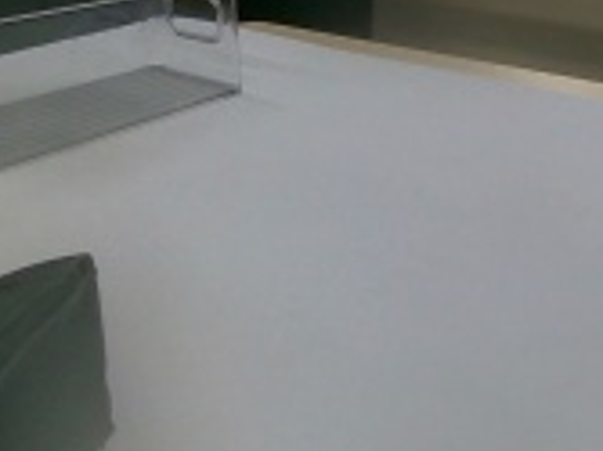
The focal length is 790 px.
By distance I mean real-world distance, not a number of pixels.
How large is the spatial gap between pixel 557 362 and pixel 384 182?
15.1cm

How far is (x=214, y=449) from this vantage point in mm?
220

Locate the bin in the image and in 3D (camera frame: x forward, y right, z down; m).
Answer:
[41, 37], at (0.401, -0.125, -0.092)

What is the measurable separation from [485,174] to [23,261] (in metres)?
0.21

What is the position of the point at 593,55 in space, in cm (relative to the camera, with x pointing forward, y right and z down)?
(162.2, 62.6, -36.4)

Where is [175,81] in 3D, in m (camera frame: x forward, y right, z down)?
(0.471, -0.072, -0.084)

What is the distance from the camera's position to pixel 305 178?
382mm

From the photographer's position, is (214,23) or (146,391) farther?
(214,23)

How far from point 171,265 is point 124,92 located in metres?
0.17

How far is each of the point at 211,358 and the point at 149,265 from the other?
7.1cm

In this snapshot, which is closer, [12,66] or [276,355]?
[276,355]

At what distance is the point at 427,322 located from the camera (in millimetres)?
265

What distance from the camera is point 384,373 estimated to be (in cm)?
24.3

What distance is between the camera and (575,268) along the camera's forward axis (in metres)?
0.29

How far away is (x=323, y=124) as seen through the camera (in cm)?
44.6

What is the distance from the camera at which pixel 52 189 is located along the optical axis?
15.33 inches

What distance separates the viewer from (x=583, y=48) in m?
1.63

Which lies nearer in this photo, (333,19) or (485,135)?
(485,135)
